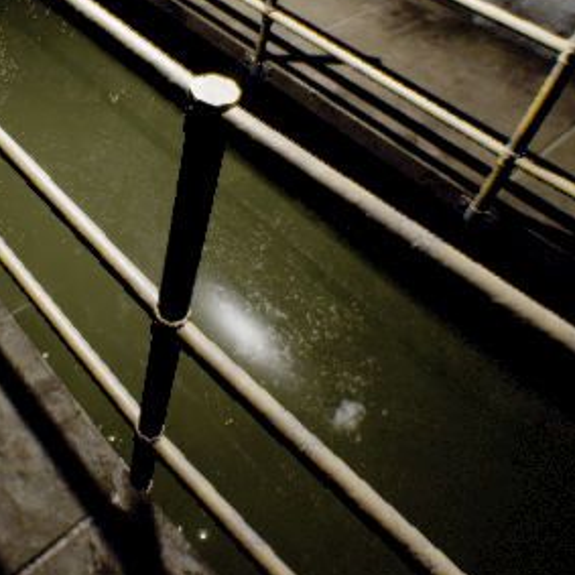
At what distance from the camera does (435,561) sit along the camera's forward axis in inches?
43.2

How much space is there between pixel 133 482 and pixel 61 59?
3.55m

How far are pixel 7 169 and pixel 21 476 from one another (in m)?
2.45

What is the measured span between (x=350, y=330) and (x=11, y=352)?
6.57 feet

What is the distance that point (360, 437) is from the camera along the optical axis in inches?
126

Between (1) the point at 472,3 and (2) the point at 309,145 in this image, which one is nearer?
(1) the point at 472,3

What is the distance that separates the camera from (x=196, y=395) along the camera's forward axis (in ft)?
10.1

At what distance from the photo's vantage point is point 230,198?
3.81 meters

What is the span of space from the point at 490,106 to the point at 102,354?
87.7 inches

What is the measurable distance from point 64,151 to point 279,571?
120 inches

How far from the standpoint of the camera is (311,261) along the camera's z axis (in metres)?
3.62

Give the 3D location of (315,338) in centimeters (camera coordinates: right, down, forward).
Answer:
(12, 23, 346)

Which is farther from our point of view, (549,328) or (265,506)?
(265,506)

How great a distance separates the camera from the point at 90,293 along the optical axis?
3.26 meters

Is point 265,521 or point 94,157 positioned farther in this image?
point 94,157

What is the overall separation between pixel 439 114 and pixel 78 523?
6.53 ft

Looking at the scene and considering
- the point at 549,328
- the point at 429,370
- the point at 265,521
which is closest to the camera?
the point at 549,328

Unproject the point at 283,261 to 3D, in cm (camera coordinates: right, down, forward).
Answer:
(-4, -16, 372)

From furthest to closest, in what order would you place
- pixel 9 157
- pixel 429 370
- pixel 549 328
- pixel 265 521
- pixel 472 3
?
pixel 429 370 > pixel 265 521 > pixel 472 3 > pixel 9 157 > pixel 549 328

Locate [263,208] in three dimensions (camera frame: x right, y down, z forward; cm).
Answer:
(-15, -46, 376)

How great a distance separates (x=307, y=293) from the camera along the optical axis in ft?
11.9

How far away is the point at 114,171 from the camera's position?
383 cm

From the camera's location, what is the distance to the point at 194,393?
3.10 meters
